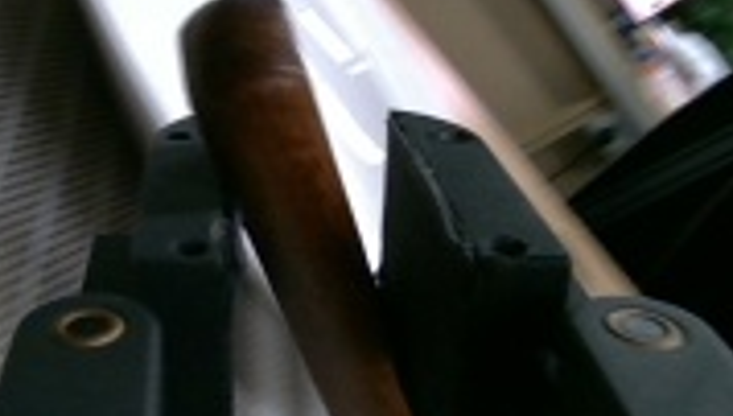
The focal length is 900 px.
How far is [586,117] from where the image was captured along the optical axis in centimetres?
223.0

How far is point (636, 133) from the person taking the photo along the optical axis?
7.381 feet

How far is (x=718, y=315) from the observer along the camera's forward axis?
1.778 meters

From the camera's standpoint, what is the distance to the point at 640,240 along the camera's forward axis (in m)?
1.796

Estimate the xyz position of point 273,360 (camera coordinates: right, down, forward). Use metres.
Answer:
(-0.023, 0.036, 0.218)

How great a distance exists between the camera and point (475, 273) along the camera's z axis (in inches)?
3.07

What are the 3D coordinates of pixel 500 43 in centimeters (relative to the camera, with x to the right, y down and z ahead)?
(29.5, -37.7, 207.5)

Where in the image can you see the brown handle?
[306, 265]

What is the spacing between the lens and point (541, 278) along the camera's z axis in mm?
79

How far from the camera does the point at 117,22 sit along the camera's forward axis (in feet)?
0.486

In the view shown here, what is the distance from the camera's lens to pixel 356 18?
31.9cm

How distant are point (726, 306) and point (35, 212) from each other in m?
1.770
